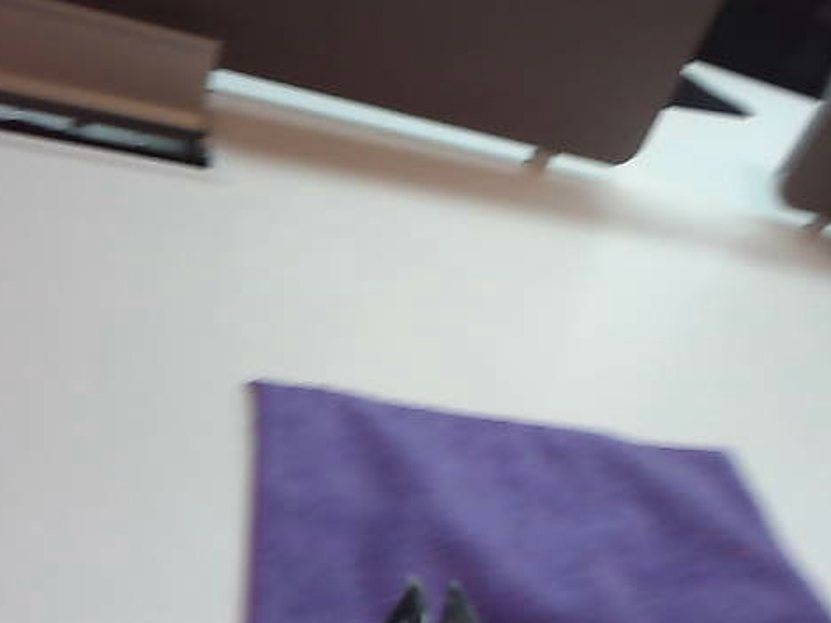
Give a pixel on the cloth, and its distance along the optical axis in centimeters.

(x=531, y=560), 36.6 cm

